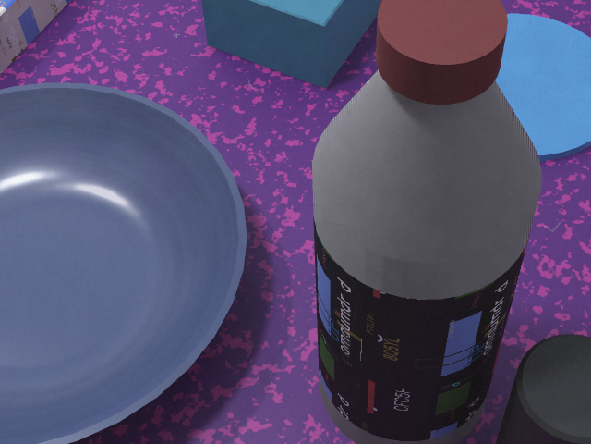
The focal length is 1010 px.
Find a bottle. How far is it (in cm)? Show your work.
Location: (420, 227)
Edges: (314, 221), (532, 221)
Apparent size = 532 − 314 = 218 px
Real size ≈ 5.9 cm
Depth = focal length × real size / apparent size = 1010 × 5.9 / 218 = 27.3 cm
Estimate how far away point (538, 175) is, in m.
0.273
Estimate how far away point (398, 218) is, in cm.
25.6
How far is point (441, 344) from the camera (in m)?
0.295
